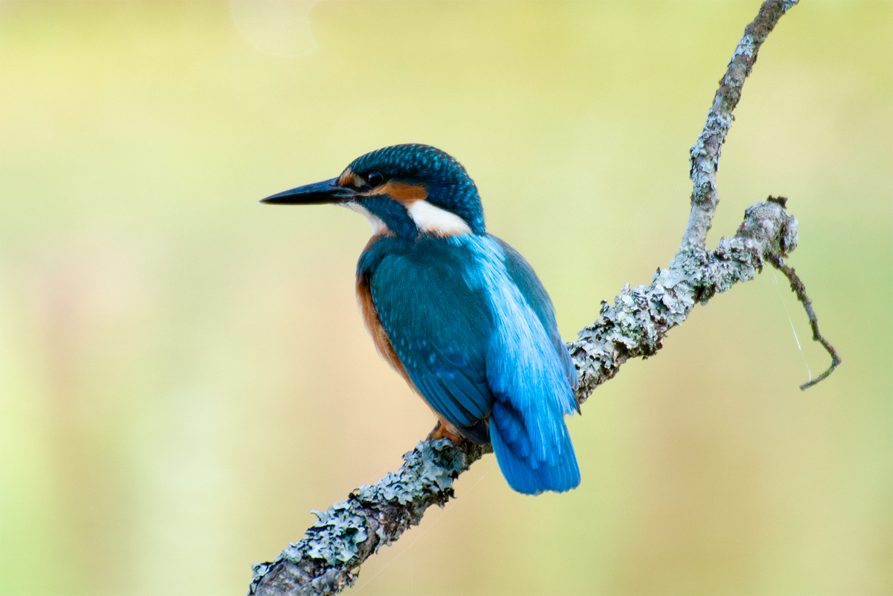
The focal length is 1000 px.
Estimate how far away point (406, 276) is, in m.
0.352
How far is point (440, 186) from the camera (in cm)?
37.6
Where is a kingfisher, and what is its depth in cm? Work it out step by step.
Position in the image: (458, 310)
Edge pixels: (364, 155), (565, 490)
Size in pixels = √((565 − 364)² + (490 − 155)²) = 391 px
Real size ≈ 13.5 cm
Distance from the camera = focal length × real size / size in pixels = 1000 × 13.5 / 391 = 34.5 cm
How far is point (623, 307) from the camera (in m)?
0.371
